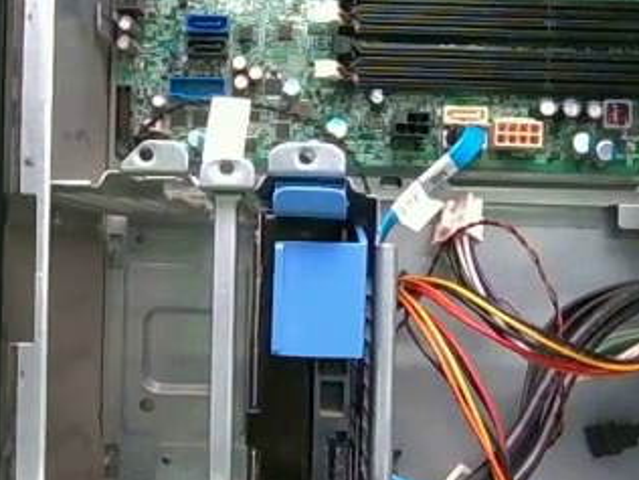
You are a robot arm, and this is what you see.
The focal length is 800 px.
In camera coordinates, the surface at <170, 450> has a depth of 13.4 in.
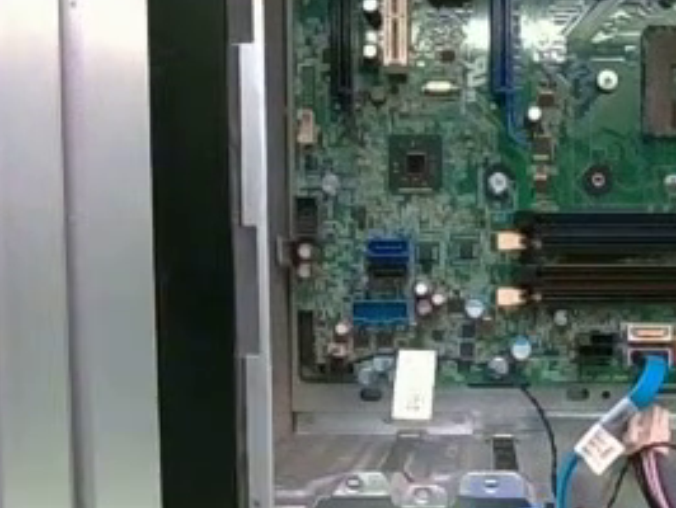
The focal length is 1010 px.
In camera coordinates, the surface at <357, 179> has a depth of 15.9 in.
